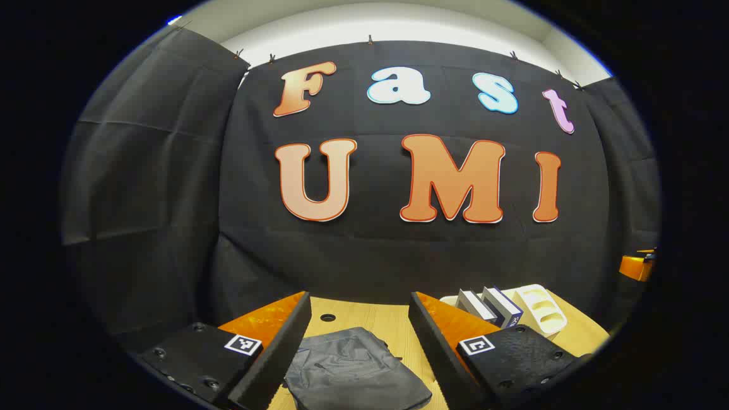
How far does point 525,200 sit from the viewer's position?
58.6 centimetres

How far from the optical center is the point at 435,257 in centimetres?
66.6

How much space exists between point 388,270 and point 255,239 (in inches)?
23.36

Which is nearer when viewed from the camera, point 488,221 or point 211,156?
point 488,221

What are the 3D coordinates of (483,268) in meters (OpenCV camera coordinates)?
(0.453, 0.268, 0.636)

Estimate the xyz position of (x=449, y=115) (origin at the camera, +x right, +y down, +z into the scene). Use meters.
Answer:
(0.313, -0.374, 0.624)

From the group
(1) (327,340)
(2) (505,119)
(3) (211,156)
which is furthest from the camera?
(3) (211,156)

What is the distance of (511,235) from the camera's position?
23.84 inches

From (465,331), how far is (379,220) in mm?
603

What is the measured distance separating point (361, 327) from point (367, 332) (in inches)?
1.41

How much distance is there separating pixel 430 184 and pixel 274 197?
59.4cm

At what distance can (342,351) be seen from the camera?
1.316 feet

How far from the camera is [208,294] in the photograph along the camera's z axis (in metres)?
0.644

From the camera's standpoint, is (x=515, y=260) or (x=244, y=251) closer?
(x=515, y=260)

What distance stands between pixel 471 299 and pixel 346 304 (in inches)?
20.97

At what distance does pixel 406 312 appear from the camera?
659 millimetres

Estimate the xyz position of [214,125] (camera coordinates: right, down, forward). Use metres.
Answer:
(-0.695, -0.434, 0.679)

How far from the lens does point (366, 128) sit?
667mm

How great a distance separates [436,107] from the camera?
0.629m

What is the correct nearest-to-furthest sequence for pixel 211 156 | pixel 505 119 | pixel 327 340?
pixel 327 340
pixel 505 119
pixel 211 156

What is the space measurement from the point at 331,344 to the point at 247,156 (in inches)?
34.39

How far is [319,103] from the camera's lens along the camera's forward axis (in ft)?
2.299

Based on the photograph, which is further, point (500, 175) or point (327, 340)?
point (500, 175)
